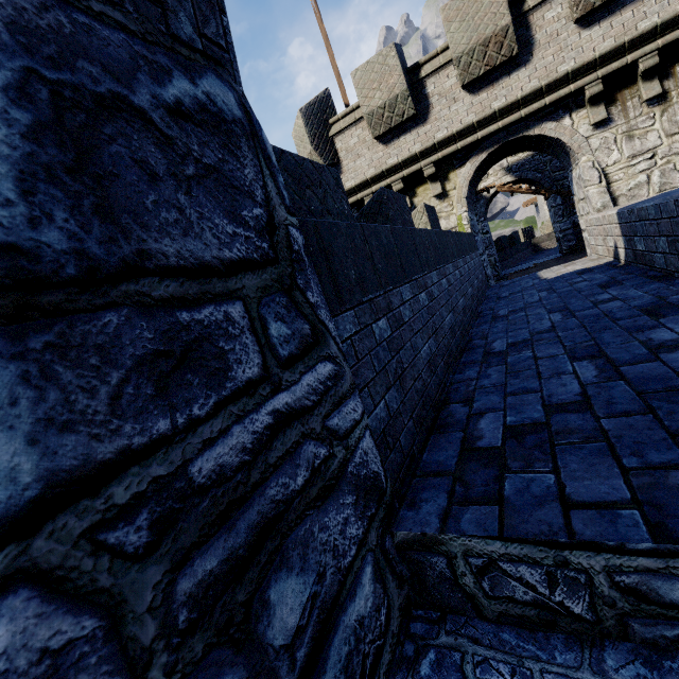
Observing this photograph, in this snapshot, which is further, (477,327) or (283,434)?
(477,327)

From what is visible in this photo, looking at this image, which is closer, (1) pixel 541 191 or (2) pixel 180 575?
(2) pixel 180 575

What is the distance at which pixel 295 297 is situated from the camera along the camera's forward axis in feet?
5.03

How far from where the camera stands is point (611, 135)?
8.30 m

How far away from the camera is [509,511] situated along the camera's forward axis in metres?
1.62

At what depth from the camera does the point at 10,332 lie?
68 centimetres

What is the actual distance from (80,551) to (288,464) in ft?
2.14

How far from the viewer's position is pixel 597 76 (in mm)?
7852

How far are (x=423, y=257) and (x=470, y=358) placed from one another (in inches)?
52.8

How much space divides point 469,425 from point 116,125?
261 centimetres

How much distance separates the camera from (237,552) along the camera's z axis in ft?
3.24

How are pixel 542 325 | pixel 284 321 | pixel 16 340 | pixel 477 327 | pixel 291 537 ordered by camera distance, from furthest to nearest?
pixel 477 327 > pixel 542 325 > pixel 284 321 > pixel 291 537 > pixel 16 340

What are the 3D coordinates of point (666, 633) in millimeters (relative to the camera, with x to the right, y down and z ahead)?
(1242, 1117, 1288)

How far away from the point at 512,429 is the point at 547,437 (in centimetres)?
25

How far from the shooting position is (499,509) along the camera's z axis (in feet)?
5.46

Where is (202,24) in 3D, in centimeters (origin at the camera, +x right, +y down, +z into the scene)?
(-57, -130, 141)

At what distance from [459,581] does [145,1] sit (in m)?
2.70

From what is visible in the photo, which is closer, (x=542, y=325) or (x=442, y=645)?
(x=442, y=645)

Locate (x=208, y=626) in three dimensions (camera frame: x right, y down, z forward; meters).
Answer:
(-0.34, 0.73, 0.87)

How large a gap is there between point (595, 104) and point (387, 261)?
934 centimetres

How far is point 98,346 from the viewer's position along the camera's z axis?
0.81m

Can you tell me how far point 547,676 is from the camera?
1346 mm

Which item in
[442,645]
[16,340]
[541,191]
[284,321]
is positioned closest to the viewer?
[16,340]
